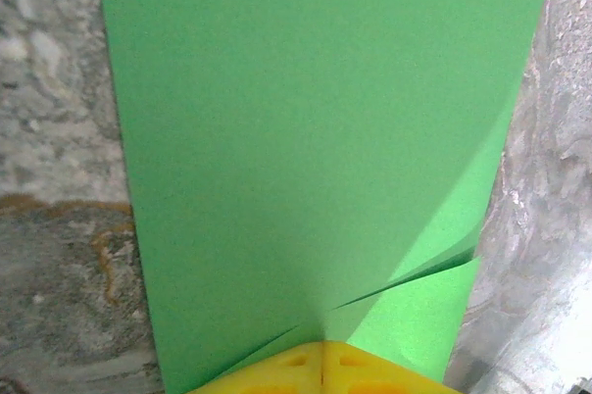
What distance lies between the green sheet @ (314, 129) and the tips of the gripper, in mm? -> Around 56 mm
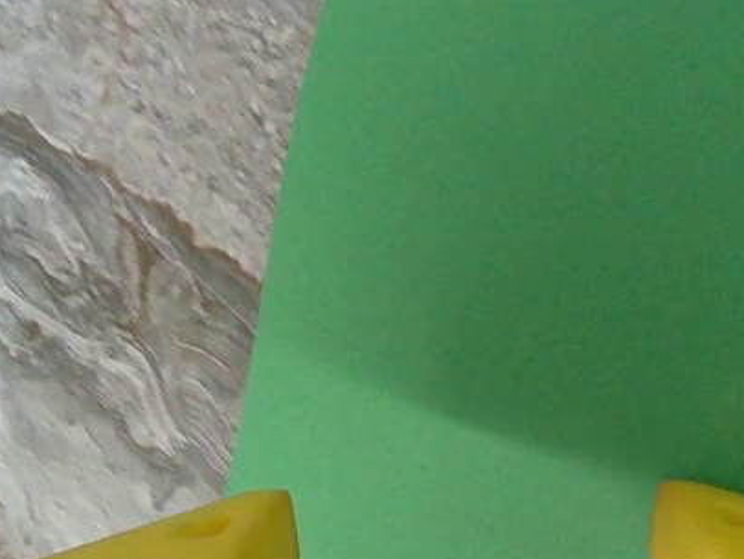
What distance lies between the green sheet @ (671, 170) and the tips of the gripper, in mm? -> Around 51 mm
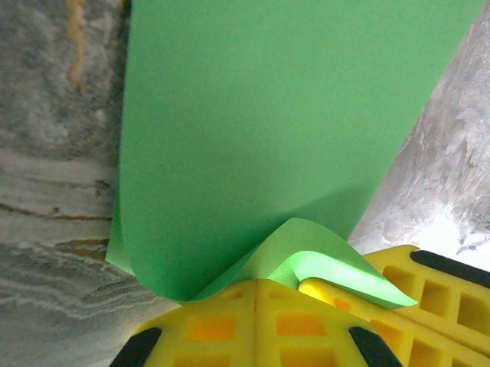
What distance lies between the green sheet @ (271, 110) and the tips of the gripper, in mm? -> Around 60 mm
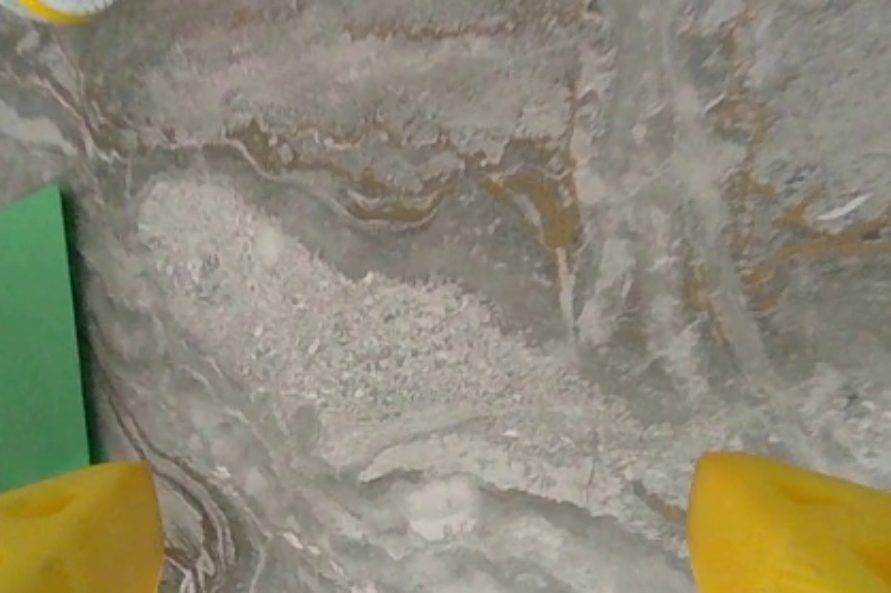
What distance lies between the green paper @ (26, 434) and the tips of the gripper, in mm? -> Around 288 mm
